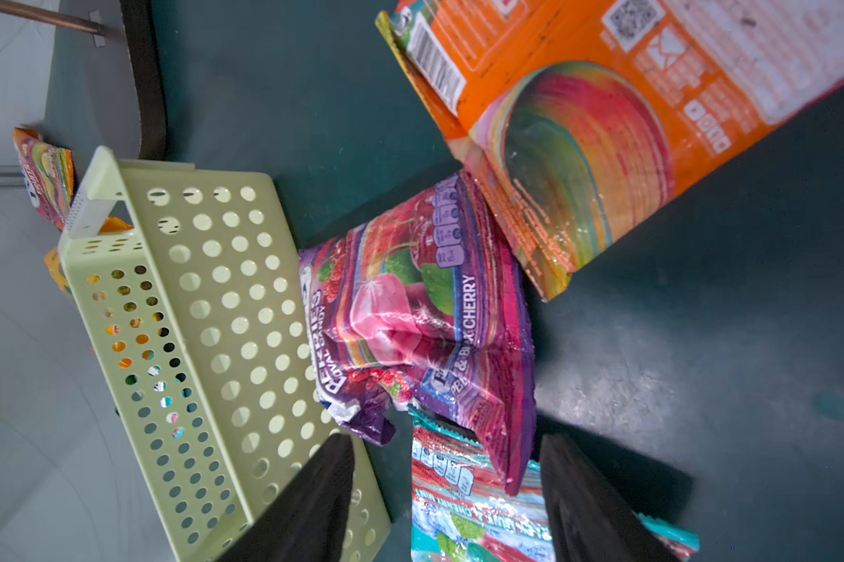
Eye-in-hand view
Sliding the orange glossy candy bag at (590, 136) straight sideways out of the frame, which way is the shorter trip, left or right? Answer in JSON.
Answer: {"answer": "right"}
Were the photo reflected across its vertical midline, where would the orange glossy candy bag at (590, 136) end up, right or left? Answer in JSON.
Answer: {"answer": "left"}
